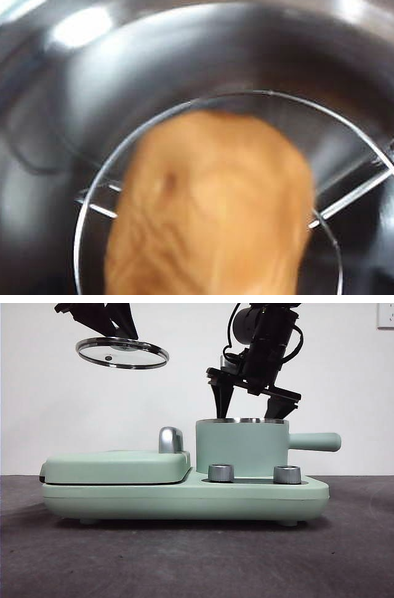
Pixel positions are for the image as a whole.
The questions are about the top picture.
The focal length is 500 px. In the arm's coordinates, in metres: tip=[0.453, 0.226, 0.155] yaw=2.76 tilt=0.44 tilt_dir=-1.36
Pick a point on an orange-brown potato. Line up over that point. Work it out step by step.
Orange-brown potato: at (203, 270)
Where the gripper would land: (221, 289)
Offset right in the picture ≈ 0.000 m
Offset up in the picture ≈ 0.009 m
Picture right, in the arm's axes = (cos(yaw), sin(yaw)) = (cos(2.76), sin(2.76)) = (-0.928, 0.372)
Picture up, in the arm's axes = (-sin(yaw), cos(yaw)) = (-0.372, -0.928)
Move = offset right × picture right + offset up × picture up = 0.000 × (-0.928, 0.372) + 0.009 × (-0.372, -0.928) = (-0.003, -0.008) m
New position = tip + move = (0.453, 0.226) + (-0.003, -0.008) = (0.450, 0.218) m
Length of the move = √((-0.003)² + (-0.008)²) = 0.009 m
Already lined up (within 0.02 m)? 0.009 < 0.02, so yes
